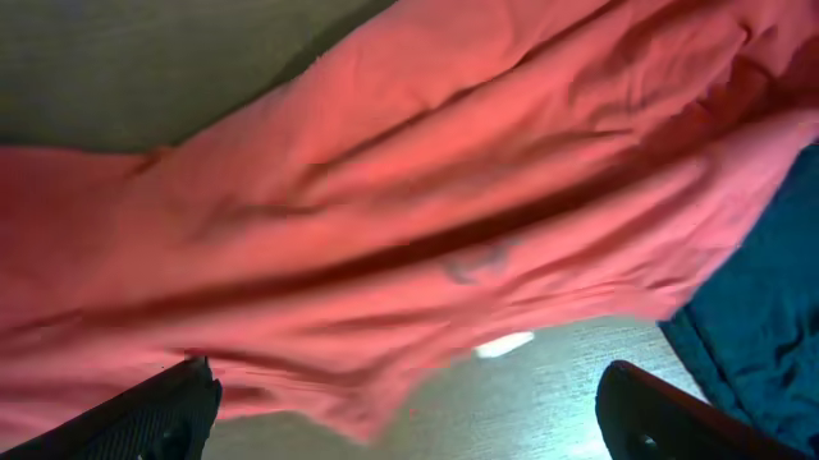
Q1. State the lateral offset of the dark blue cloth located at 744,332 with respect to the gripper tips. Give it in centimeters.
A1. My estimate is 23.2cm right.

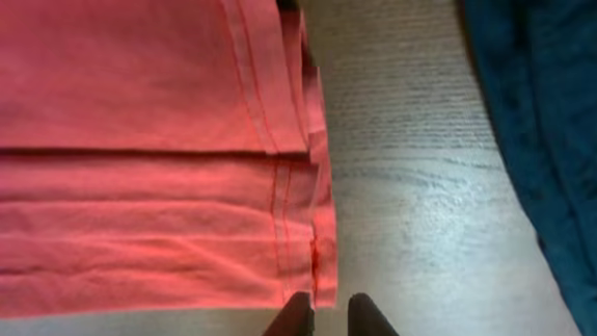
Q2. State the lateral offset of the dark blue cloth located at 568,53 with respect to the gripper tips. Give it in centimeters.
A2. My estimate is 9.2cm right.

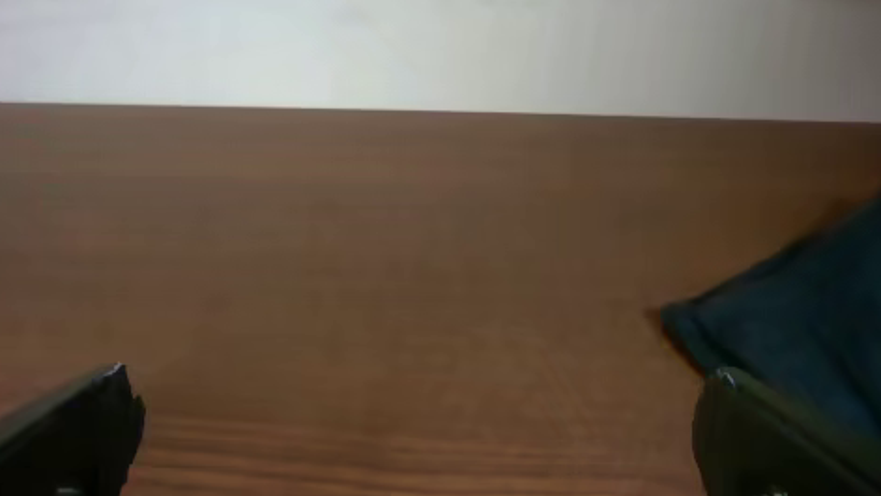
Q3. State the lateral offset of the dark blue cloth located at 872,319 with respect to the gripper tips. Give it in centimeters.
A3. My estimate is 26.1cm right.

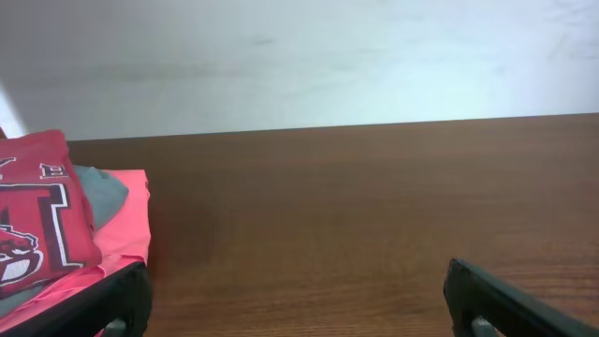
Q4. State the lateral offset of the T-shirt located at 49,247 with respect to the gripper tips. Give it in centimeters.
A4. My estimate is 16.7cm left.

